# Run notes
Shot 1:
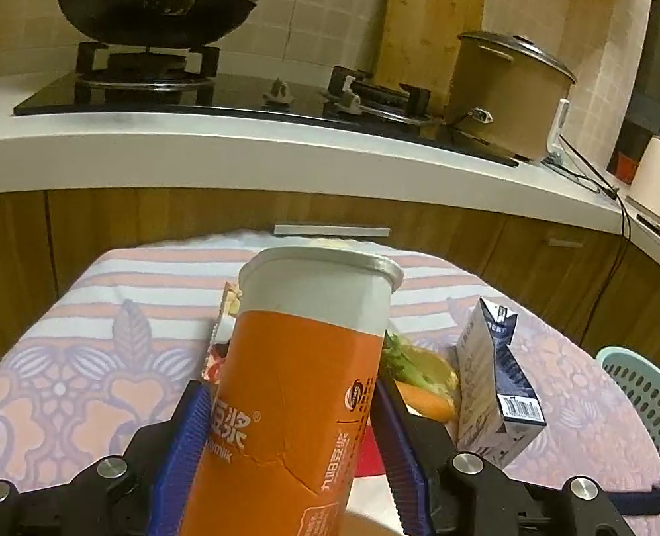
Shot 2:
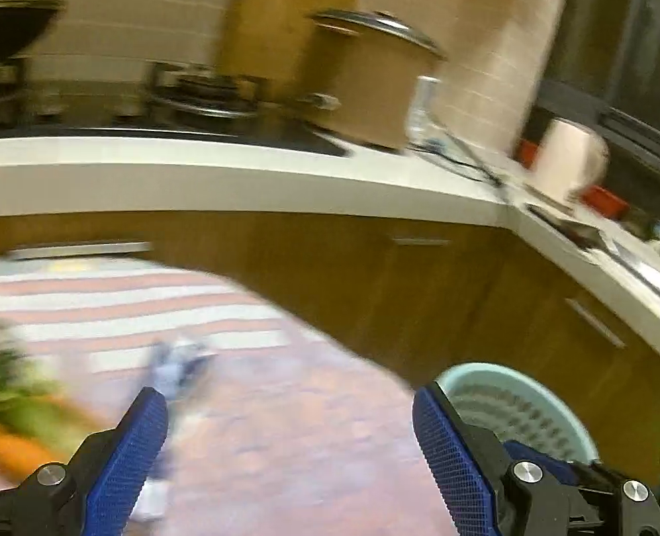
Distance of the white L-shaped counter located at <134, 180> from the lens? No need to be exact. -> 34 cm
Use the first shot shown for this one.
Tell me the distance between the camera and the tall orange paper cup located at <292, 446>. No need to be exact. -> 9 cm
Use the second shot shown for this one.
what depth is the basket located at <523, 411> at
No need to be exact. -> 53 cm
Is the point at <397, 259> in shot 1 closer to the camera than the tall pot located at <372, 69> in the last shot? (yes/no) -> yes
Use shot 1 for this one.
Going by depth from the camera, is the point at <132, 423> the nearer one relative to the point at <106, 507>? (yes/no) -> no
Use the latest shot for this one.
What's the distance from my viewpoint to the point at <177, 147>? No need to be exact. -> 40 cm
